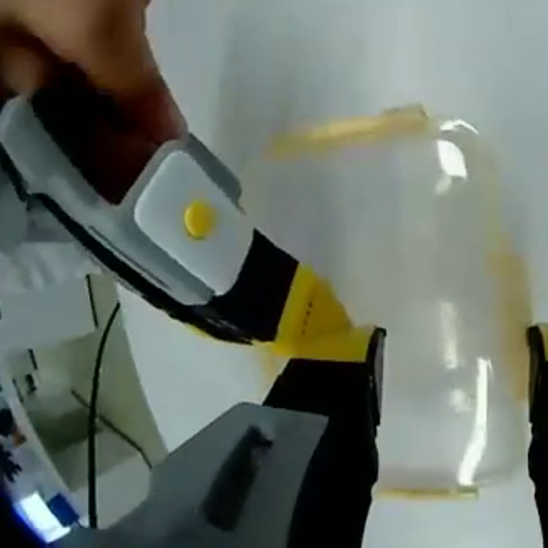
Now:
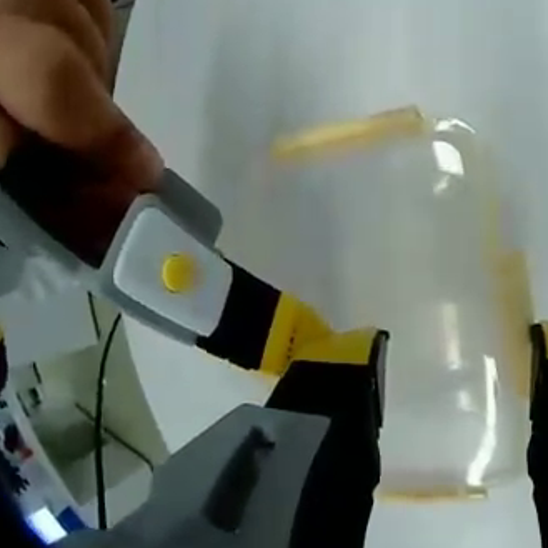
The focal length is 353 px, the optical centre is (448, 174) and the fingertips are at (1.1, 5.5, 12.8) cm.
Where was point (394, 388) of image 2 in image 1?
[391, 386]
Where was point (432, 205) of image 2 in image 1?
[434, 206]
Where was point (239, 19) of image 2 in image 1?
[250, 13]
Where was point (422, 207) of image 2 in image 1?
[424, 207]
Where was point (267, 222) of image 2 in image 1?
[277, 212]
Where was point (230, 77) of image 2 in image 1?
[242, 70]
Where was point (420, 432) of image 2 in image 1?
[418, 430]
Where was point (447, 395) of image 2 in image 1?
[440, 393]
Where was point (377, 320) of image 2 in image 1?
[376, 318]
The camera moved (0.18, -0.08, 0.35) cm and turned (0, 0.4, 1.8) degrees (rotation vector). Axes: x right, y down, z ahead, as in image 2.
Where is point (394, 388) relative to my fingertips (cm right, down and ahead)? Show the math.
Match in image 1: (391, 386)
Lens distortion: too large to triangulate
Depth ≈ 18.7 cm
Right of the camera ≈ -3.3 cm
Down from the camera ≈ 13.2 cm
From the fingertips = (right, down, depth) - fingertips = (-3.3, 13.2, 18.7) - (1.1, 5.5, 12.8) = (-4.4, 7.7, 5.9) cm
Between the fingers? no
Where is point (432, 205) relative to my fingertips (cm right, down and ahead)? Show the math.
Match in image 1: (434, 206)
Lens distortion: small
Without the rotation = (434, 206) rotated by (0, -0.4, -1.8) degrees = (433, 206)
Parallax in x = 433 - 432 = 1 px, too small to triangulate
Depth ≈ 19.5 cm
Right of the camera = (x - centre x) × depth / focal length = (432 - 448) × 19.5 / 353 = -0.9 cm
Down from the camera = (y - centre y) × depth / focal length = (205 - 174) × 19.5 / 353 = 1.7 cm
From the fingertips = (right, down, depth) - fingertips = (-0.9, 1.7, 19.5) - (1.1, 5.5, 12.8) = (-2.0, -3.8, 6.7) cm
Between the fingers? no
